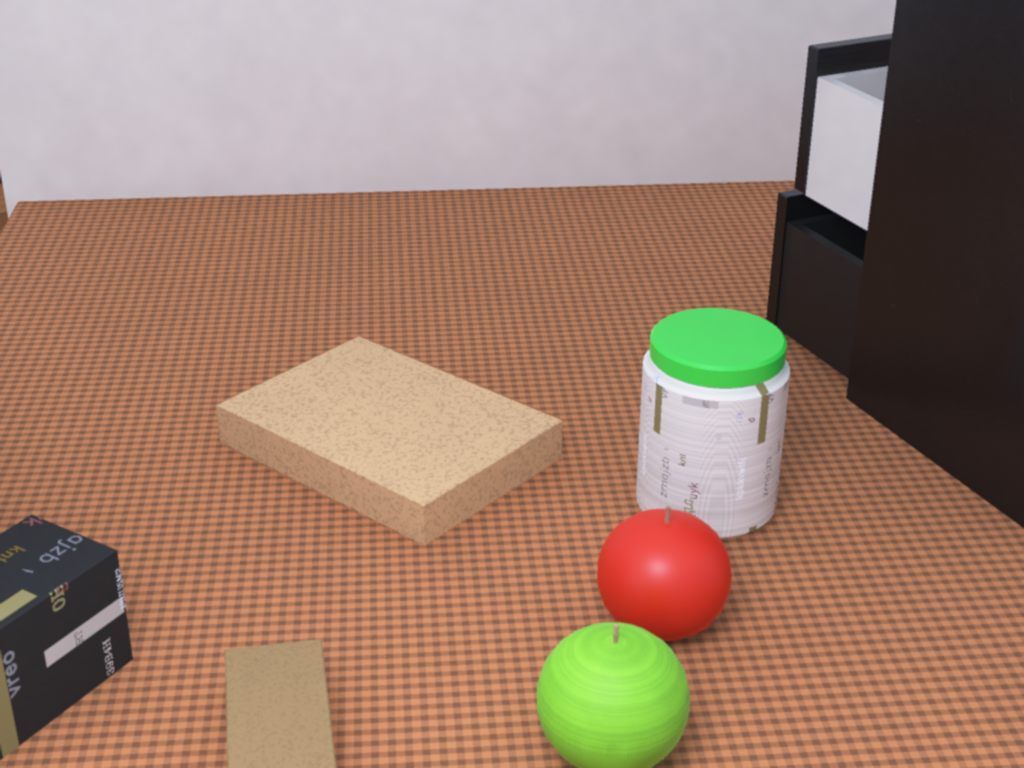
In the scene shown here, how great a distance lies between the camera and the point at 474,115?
1.423 meters

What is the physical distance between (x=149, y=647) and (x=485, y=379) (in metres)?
0.364

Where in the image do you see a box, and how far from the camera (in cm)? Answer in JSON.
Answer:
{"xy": [391, 437], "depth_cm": 98.7}

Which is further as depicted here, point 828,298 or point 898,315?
point 828,298

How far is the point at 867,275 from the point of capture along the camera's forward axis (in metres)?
1.045

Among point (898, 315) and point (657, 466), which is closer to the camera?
point (657, 466)

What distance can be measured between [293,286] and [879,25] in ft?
1.977

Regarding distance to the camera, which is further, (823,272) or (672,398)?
(823,272)

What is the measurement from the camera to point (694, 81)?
1425 millimetres

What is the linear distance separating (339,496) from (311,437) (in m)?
0.045

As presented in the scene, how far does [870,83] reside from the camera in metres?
1.083

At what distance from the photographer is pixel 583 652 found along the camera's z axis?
0.735 m

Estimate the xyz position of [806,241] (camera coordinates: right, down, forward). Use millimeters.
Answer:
(218, -106, 1124)

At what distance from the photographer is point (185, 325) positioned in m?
1.197

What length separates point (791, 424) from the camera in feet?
3.494

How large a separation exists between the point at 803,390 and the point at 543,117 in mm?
450

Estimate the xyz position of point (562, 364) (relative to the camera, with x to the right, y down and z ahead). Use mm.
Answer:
(38, -15, 1142)

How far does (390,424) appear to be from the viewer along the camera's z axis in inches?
39.44
